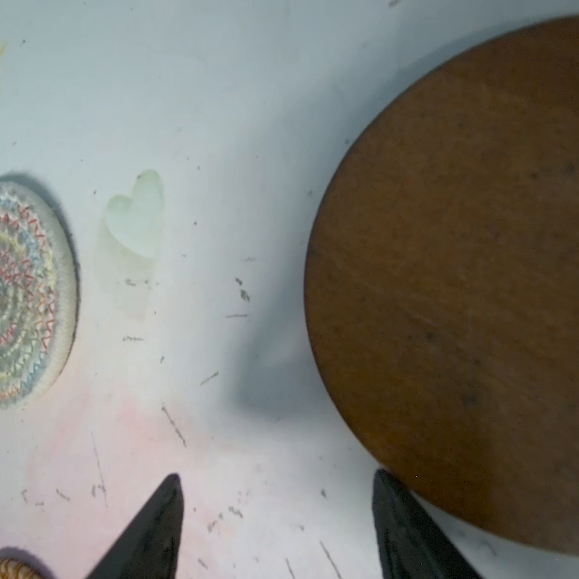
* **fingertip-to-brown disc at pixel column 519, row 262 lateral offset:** Right by 57 millimetres
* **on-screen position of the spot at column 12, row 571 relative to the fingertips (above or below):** Below
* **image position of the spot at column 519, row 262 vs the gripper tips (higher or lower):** Higher
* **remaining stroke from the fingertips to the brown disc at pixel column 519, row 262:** 9 millimetres
